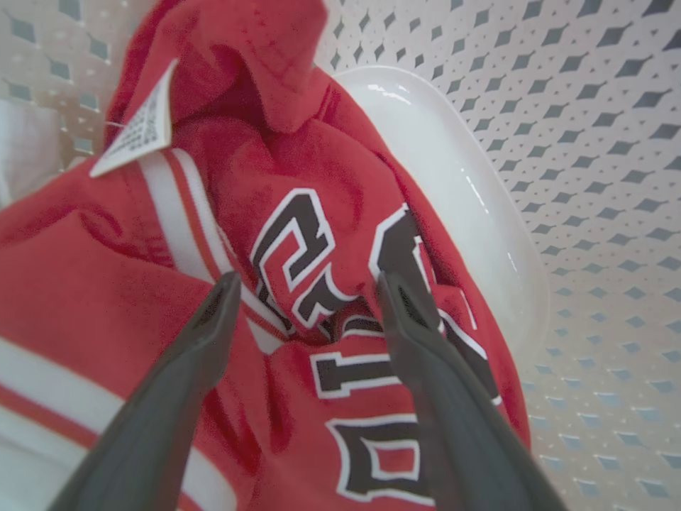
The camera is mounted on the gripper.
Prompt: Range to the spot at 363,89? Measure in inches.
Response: I'd say 6.8 in.

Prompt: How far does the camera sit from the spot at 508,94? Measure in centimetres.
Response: Depth: 15.3 cm.

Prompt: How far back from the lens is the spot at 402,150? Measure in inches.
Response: Its depth is about 7.1 in.

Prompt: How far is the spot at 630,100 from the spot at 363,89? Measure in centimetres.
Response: It comes to 10.6 cm.

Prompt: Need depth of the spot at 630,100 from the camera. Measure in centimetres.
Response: Around 12.3 cm.

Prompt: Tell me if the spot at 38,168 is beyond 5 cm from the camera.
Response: yep

